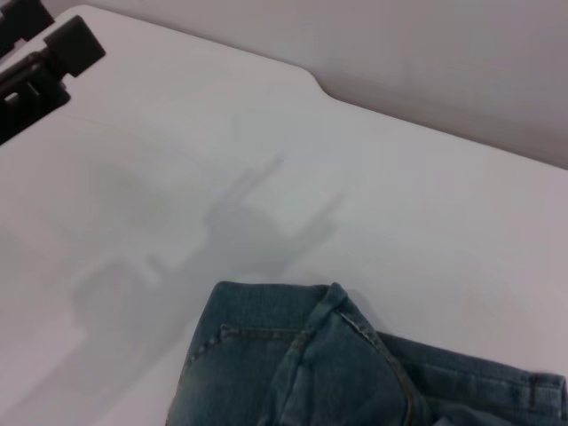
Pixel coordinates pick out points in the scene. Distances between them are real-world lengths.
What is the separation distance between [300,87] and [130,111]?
0.578 ft

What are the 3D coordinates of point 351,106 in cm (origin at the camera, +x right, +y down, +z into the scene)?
(5.5, -9.8, 48.4)

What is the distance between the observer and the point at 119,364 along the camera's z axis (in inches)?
15.05

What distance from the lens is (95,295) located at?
423mm

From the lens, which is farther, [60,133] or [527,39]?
[60,133]

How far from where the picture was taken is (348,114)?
47.8cm

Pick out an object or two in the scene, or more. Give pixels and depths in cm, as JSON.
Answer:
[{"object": "shorts", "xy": [337, 374], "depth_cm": 31.6}]

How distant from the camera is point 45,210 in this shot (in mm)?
491

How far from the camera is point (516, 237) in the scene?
0.371 meters

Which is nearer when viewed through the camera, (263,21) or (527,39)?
(527,39)

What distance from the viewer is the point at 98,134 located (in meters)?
0.538

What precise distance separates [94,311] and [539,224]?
330 mm

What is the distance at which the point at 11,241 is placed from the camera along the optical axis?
478mm

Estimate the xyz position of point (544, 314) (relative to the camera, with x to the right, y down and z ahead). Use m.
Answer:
(0.157, 0.062, 0.336)

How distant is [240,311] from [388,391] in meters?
0.114

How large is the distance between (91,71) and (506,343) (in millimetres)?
507

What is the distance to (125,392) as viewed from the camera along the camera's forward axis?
1.210 feet
